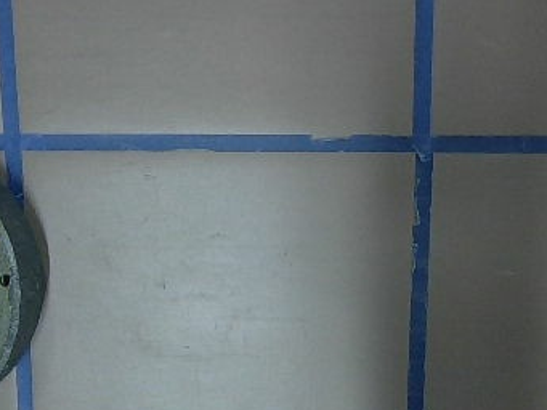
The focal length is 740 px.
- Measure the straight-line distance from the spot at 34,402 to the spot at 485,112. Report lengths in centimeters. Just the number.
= 32.3
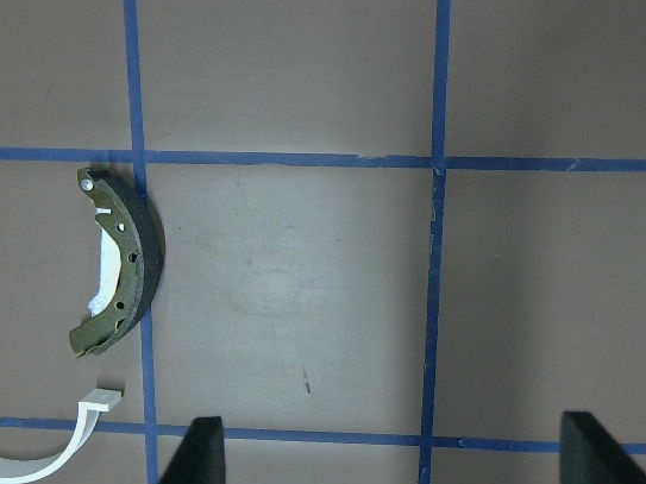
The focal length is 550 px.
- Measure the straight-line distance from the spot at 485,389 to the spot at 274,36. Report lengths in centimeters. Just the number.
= 33.4
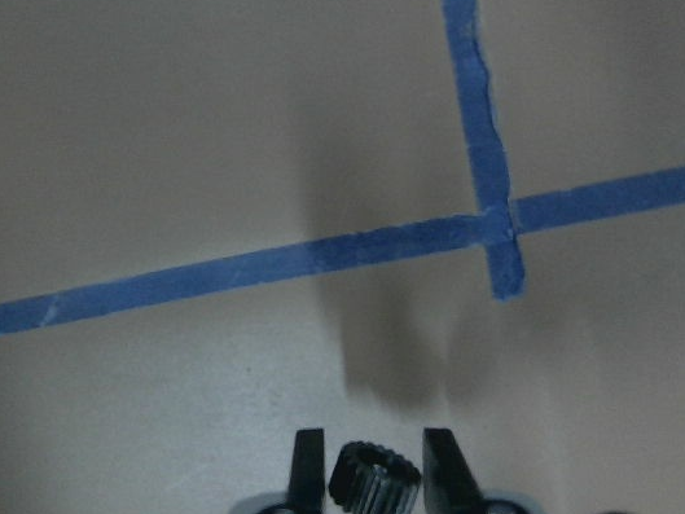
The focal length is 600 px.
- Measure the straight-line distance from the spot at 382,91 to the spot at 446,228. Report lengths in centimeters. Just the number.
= 4.2
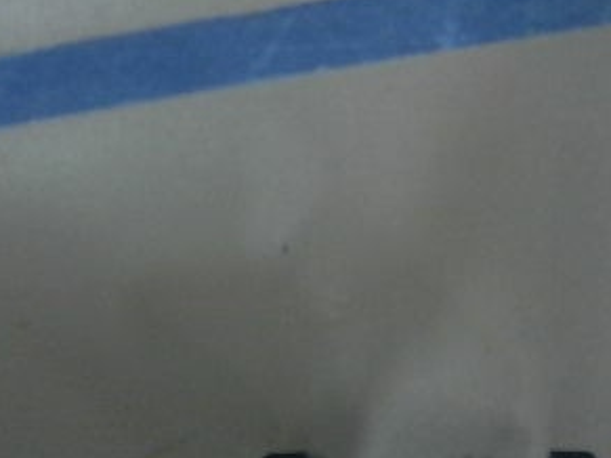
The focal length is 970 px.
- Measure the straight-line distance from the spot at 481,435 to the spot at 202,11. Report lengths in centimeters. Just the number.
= 8.0
